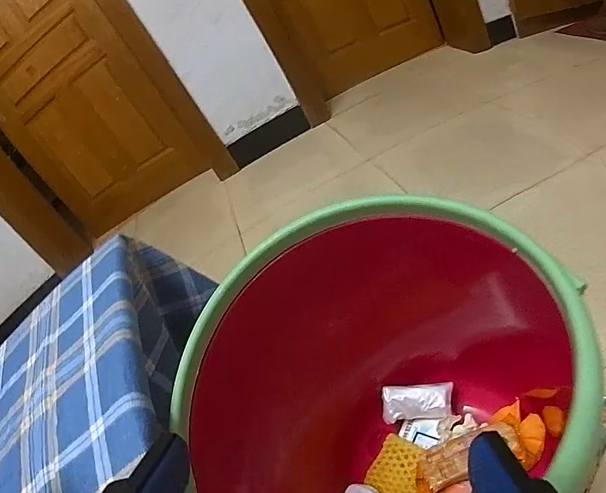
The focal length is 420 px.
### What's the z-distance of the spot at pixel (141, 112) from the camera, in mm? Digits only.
1766

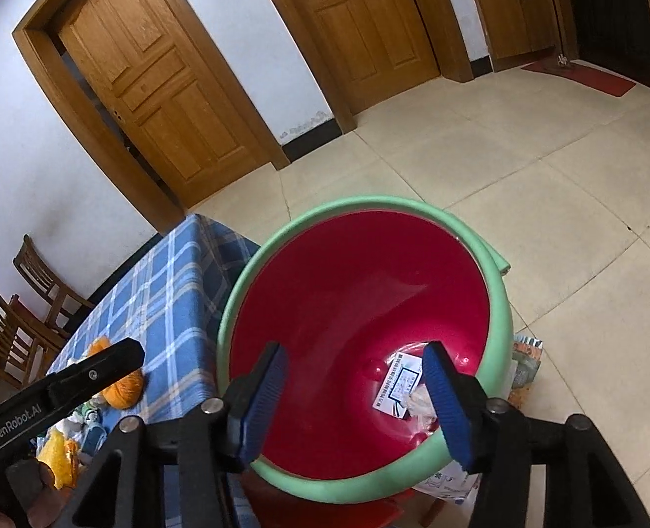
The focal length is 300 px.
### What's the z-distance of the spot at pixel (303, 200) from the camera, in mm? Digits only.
1398

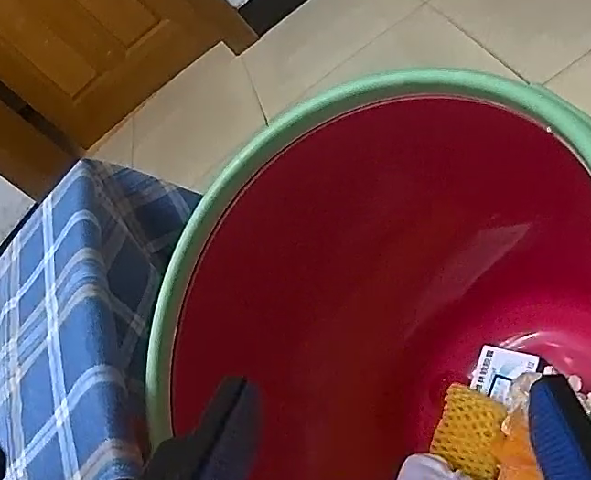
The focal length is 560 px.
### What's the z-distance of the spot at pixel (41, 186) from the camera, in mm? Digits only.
1909

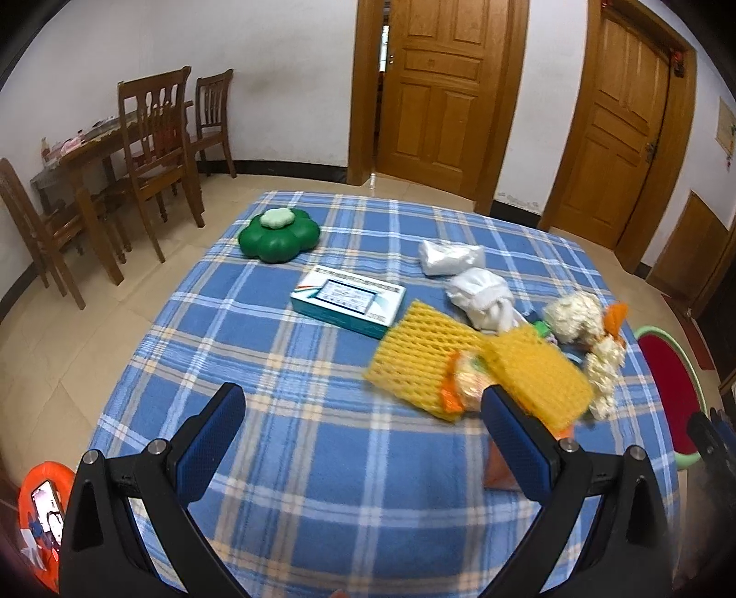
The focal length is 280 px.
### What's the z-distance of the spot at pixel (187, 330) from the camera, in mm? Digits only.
224

